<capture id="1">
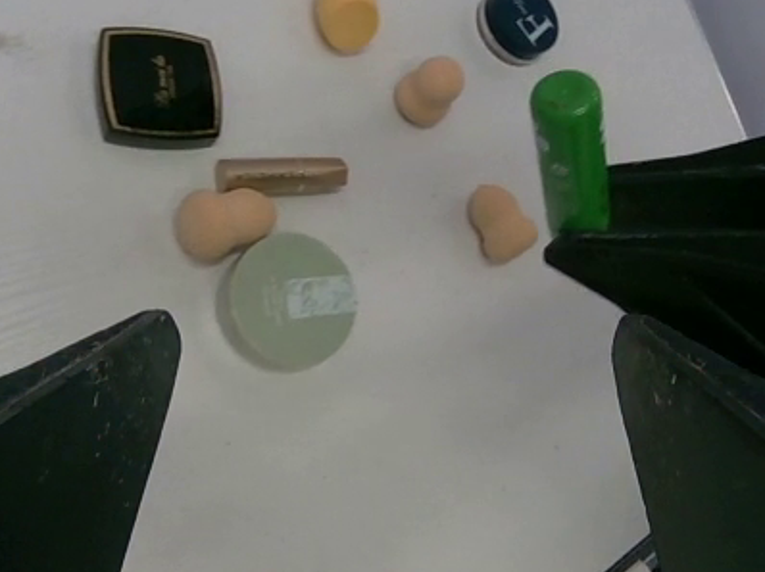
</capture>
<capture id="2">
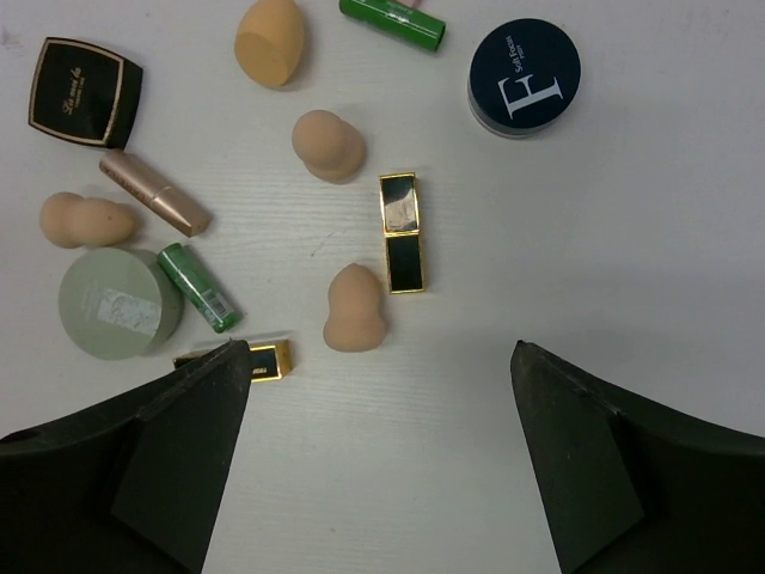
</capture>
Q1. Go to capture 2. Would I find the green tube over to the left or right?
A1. Left.

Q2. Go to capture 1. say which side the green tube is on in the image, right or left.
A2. Right.

